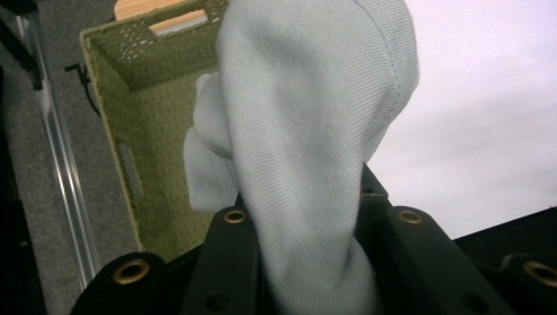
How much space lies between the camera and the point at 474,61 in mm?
485

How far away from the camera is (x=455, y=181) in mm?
469

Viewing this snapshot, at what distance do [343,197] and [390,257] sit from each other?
1.8 cm

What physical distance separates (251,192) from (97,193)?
1.340 meters

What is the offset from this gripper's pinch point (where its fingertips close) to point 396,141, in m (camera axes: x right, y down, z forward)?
(0.186, -0.035, 0.363)

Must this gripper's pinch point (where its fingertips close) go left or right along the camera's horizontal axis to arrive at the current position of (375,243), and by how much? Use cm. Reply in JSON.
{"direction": "right", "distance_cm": 1.8}

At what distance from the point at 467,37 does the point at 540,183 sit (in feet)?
0.893

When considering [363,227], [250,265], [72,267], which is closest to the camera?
[250,265]

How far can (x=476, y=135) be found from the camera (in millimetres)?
474

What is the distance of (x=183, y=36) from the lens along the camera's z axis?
440mm

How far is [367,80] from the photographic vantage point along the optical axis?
0.071 m

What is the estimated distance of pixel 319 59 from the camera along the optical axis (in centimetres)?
7.2

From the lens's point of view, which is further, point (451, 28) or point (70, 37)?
point (70, 37)

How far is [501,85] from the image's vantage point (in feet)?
1.572

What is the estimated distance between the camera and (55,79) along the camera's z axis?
1.214 m

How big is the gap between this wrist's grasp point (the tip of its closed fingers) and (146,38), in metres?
0.410

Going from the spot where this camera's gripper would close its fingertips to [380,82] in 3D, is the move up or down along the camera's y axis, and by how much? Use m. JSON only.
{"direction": "up", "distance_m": 0.027}

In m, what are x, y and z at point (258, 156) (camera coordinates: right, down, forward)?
(-0.006, 0.000, 0.077)

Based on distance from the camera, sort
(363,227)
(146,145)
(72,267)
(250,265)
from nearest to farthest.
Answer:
(250,265) < (363,227) < (146,145) < (72,267)

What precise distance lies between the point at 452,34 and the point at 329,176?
1.817ft

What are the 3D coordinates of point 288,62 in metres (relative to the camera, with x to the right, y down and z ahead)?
(0.003, -0.026, 0.077)

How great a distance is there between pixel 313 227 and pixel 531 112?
1.918ft

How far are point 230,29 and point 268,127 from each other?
0.031 metres

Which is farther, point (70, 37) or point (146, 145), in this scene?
point (70, 37)

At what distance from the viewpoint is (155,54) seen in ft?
1.511

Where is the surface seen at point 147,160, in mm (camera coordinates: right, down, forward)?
(-208, 5, 451)

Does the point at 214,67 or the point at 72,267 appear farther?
the point at 72,267
